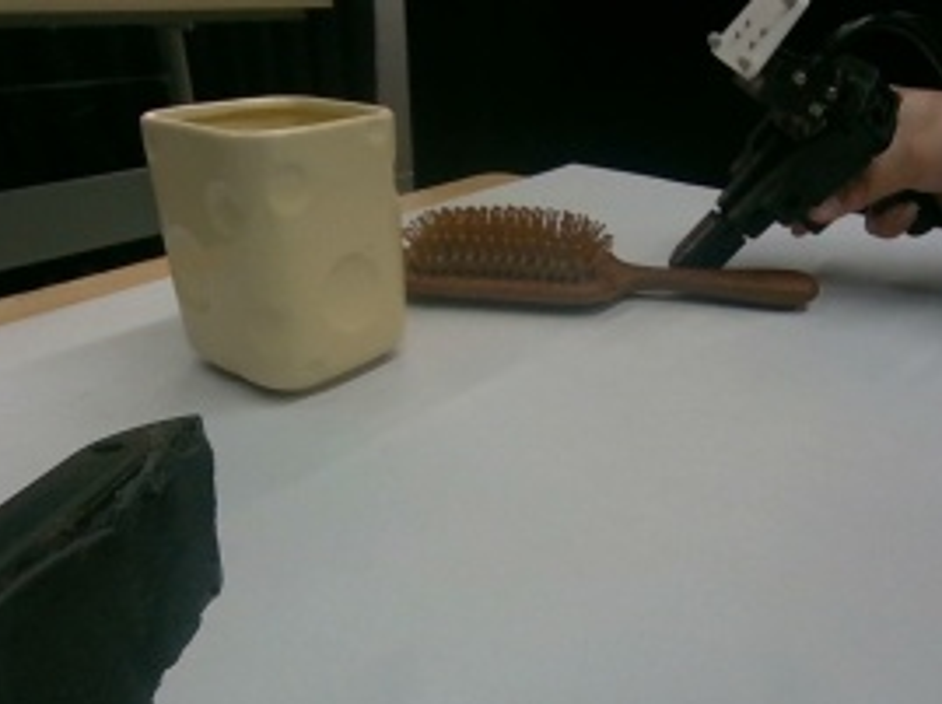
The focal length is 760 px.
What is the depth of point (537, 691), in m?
0.196
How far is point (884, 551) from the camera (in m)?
0.248
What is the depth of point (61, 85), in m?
1.718
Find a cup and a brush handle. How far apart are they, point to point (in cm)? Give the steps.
Cup: pixel (267, 166), depth: about 27.6 cm
Brush handle: pixel (761, 288), depth: about 42.3 cm
Gap across the image: about 22.8 cm
Depth gap = 42.3 - 27.6 = 14.7 cm
Total distance = sqrt(gap across the image^2 + depth gap^2) = sqrt(22.8^2 + 14.7^2) = 27.1 cm
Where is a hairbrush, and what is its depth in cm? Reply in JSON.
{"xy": [506, 253], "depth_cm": 40.1}
